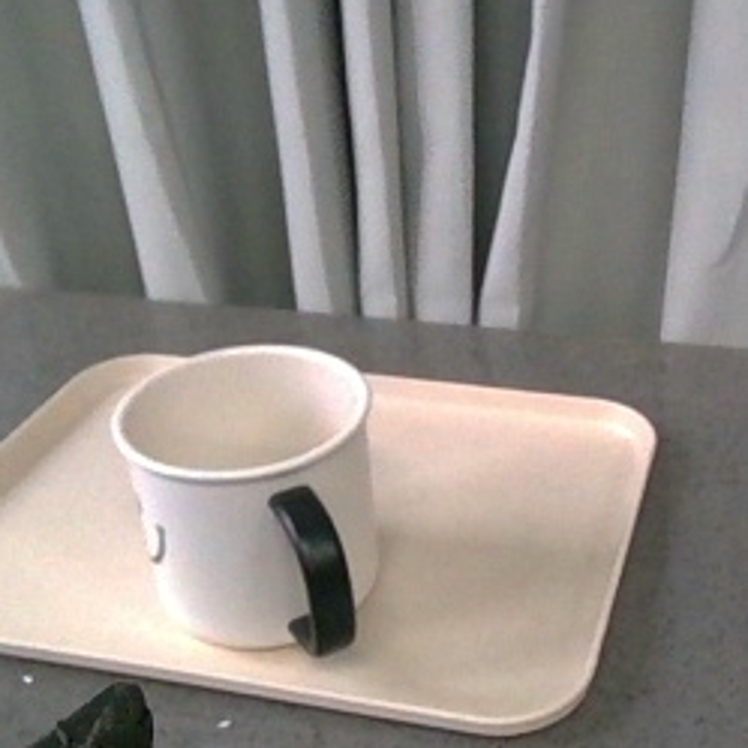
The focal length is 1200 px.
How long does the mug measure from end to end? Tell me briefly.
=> The longest side of the mug is approximately 12.1 cm.
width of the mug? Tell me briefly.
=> The true width of the mug is 8.5 cm.
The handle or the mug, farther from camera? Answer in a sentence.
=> Of the handle and the mug, the more distant from the viewpoint is the mug.
